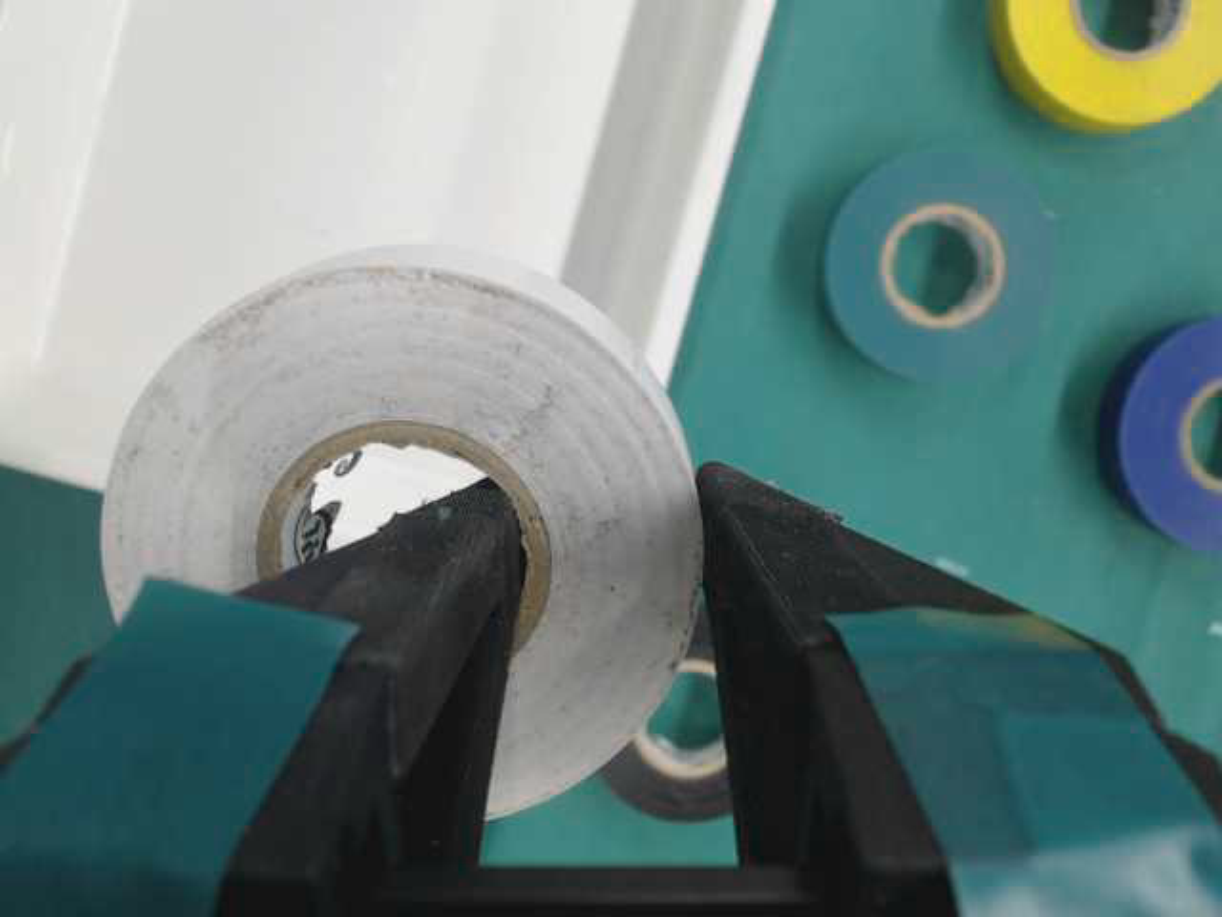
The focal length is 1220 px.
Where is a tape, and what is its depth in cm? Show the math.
Pixel: (936, 186)
Opposite edges: (938, 151), (938, 379)
Span in the image = 379 - 151 = 228 px
Actual span: about 7.0 cm
Distance = focal length * actual span / span in the image = 1220 * 7.0 / 228 = 37.5 cm
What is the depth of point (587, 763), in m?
0.158
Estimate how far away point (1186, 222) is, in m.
0.394
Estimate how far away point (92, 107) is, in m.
0.387
